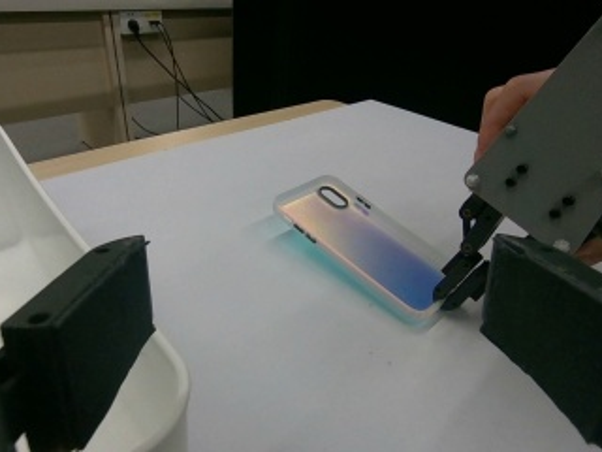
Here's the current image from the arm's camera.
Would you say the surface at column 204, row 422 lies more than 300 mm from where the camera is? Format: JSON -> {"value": false}
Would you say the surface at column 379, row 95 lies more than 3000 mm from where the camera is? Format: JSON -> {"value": false}
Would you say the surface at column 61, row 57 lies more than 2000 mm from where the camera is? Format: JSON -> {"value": false}
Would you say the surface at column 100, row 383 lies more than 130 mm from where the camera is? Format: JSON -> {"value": false}
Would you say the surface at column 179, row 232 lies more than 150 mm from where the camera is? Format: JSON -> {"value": true}
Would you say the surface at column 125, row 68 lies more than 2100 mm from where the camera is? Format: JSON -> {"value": false}
